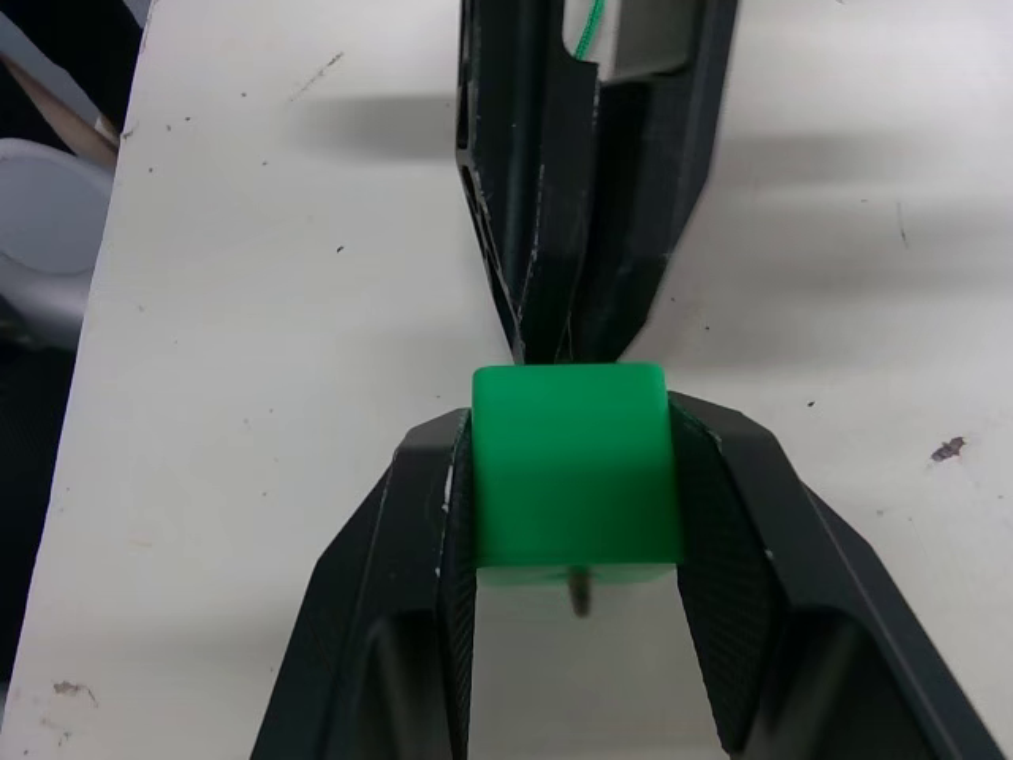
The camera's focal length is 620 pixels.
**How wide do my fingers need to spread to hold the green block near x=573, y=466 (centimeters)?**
2.6

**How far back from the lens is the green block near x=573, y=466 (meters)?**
0.082

